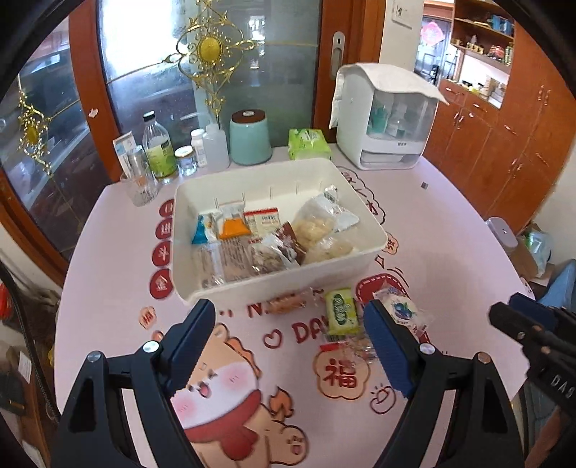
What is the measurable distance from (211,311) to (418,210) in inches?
20.84

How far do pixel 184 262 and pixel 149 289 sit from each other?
0.102 meters

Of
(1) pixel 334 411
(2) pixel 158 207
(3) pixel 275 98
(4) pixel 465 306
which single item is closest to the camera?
(1) pixel 334 411

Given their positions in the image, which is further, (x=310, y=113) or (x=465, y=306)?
(x=310, y=113)

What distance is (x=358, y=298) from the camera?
0.334 metres

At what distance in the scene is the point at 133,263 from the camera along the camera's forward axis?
35.9 centimetres

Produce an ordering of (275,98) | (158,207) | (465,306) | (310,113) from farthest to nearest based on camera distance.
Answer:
(310,113) → (275,98) → (158,207) → (465,306)

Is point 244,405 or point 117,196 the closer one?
point 244,405

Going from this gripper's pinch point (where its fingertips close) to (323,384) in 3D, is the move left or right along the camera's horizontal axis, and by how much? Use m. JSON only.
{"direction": "right", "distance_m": 0.050}

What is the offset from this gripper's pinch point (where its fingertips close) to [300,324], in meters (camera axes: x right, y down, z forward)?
(0.020, 0.082, 0.179)

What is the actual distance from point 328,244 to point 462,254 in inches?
14.60

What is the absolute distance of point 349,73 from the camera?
41.4 cm

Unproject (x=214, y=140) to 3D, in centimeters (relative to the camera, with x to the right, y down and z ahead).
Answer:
(-17.6, -25.1, 47.4)

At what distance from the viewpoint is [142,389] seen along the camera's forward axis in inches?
1.86

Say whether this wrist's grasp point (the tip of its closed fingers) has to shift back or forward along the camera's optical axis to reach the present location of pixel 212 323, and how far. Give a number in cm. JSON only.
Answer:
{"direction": "back", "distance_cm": 2.7}

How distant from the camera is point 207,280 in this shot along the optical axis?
30.1 centimetres

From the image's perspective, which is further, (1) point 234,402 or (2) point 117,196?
(2) point 117,196

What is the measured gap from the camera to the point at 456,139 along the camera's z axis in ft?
4.433

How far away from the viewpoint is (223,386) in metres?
0.247

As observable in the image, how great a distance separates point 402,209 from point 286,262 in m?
0.327

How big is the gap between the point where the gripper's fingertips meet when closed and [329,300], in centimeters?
17.7

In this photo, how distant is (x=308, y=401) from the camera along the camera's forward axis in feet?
0.783

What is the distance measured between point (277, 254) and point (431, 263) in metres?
0.311

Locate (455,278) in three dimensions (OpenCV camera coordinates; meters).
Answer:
(0.350, 0.071, 0.356)

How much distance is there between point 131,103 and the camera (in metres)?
0.391

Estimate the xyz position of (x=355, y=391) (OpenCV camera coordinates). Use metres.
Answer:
(0.095, 0.202, 0.246)

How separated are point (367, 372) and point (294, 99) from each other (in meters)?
0.673
